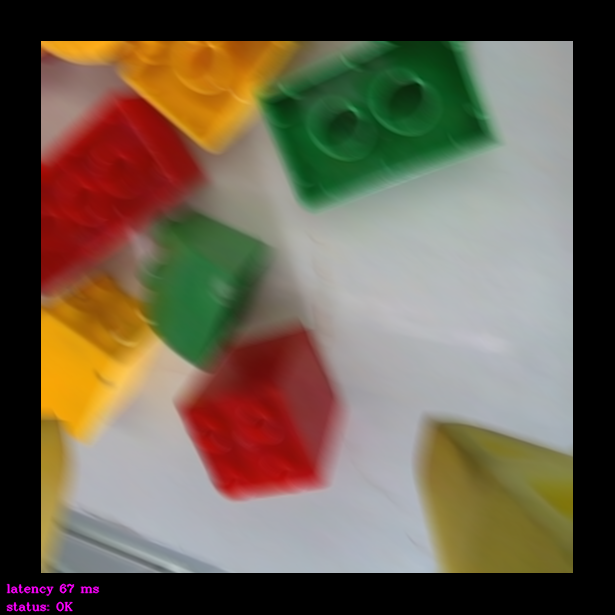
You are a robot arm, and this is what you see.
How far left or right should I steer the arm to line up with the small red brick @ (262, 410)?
5 millimetres right
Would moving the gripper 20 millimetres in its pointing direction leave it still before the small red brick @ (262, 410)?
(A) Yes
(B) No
A
